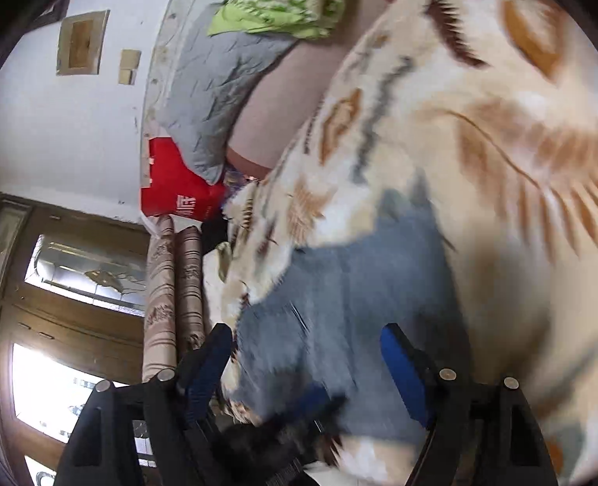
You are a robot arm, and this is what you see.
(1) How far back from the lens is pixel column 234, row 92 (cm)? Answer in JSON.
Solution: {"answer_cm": 53.9}
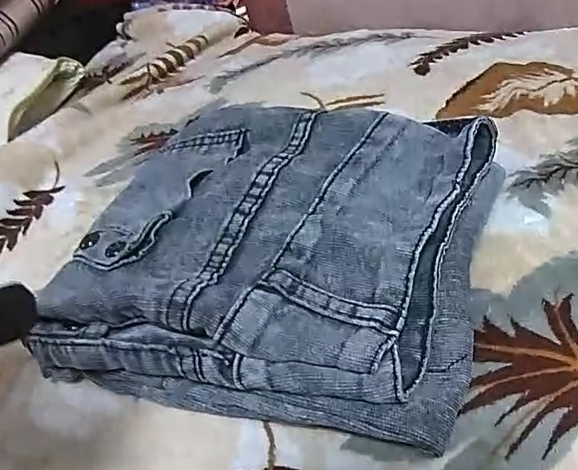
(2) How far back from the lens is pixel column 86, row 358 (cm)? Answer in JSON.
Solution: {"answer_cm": 25.1}
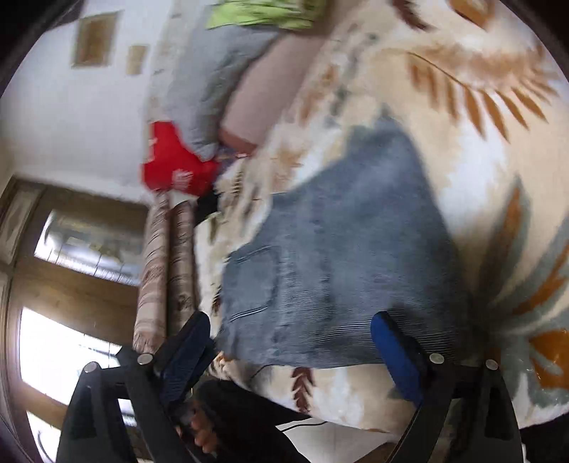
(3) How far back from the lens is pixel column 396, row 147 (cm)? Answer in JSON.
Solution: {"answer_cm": 14.5}
